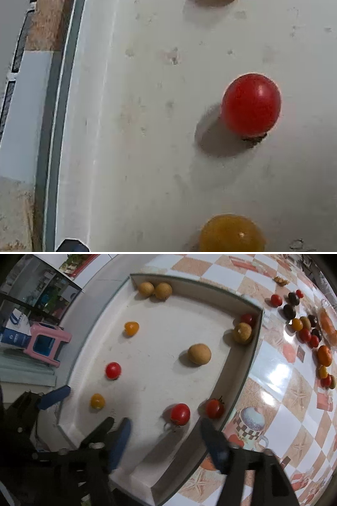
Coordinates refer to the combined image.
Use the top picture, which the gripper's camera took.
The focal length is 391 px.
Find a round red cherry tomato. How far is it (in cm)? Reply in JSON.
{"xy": [251, 103], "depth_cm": 13.3}
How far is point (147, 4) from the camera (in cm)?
16.9
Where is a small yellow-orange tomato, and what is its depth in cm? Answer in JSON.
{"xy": [232, 244], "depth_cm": 12.7}
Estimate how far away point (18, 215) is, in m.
0.161
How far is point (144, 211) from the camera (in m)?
0.150
